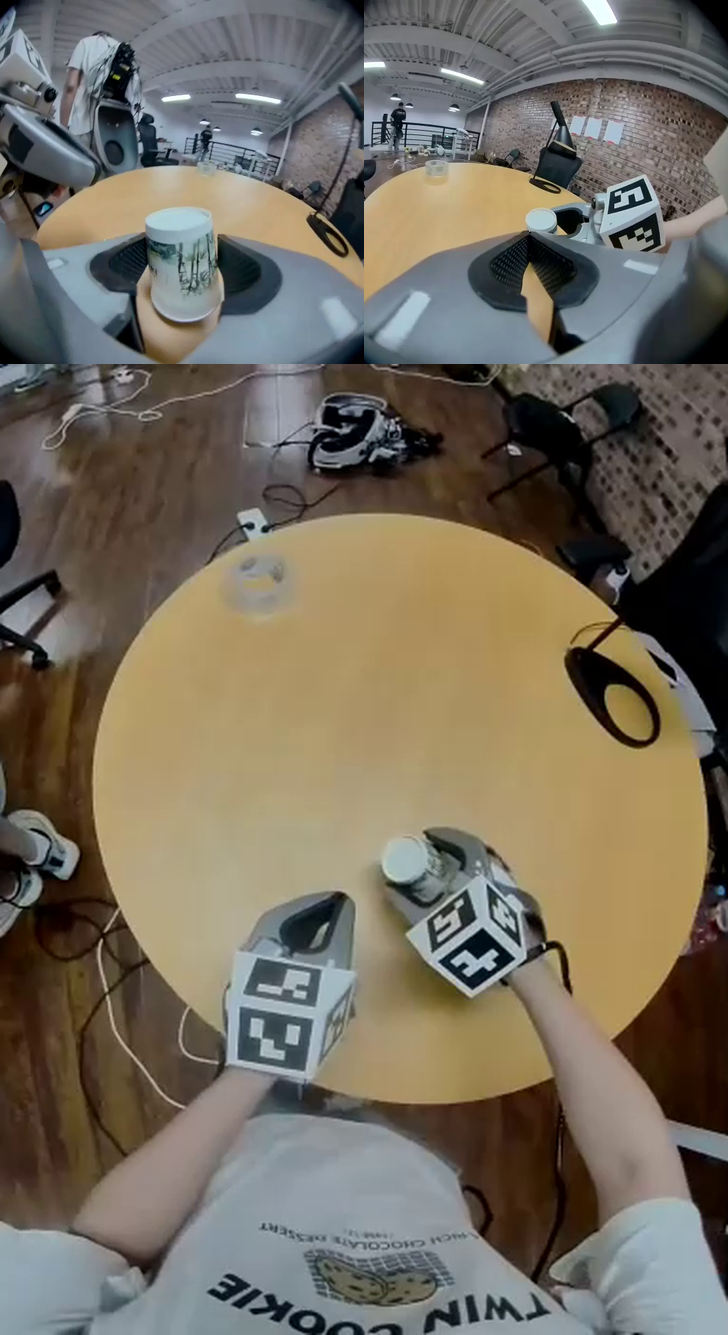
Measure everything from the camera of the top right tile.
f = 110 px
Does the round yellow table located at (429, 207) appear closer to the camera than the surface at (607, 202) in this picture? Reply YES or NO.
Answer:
NO
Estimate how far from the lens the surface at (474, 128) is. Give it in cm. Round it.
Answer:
395 centimeters
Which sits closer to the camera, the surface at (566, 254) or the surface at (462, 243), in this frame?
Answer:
the surface at (566, 254)
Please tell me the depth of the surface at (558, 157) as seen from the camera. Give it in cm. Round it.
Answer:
131 centimeters
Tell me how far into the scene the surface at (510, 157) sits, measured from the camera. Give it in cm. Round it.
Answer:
240 centimeters
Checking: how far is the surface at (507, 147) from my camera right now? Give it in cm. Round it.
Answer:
275 centimeters
